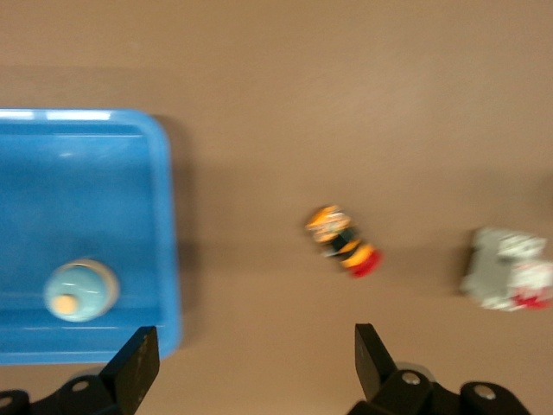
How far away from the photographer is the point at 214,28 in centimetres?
31.9

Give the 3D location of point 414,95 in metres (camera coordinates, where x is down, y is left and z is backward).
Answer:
(-0.115, -0.138, -0.338)

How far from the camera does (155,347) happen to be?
0.146 m

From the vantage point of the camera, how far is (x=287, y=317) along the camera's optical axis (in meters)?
0.386

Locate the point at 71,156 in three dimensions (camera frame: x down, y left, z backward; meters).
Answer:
(-0.054, 0.211, -0.337)

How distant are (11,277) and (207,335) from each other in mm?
224

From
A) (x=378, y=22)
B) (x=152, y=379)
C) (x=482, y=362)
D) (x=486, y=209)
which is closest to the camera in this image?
(x=152, y=379)

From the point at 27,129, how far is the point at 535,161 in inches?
20.54

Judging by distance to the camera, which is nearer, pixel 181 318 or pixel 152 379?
pixel 152 379

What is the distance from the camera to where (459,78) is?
336mm

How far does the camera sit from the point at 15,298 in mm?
369

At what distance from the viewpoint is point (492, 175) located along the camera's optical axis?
0.358 metres

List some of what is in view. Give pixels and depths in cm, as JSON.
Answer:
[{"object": "orange-red button", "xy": [343, 241], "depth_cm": 33.8}]

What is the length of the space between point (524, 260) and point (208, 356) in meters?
0.350

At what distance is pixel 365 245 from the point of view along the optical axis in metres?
0.344

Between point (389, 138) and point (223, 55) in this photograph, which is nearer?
point (223, 55)

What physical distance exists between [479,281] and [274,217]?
0.767 feet

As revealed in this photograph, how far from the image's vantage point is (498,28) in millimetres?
327
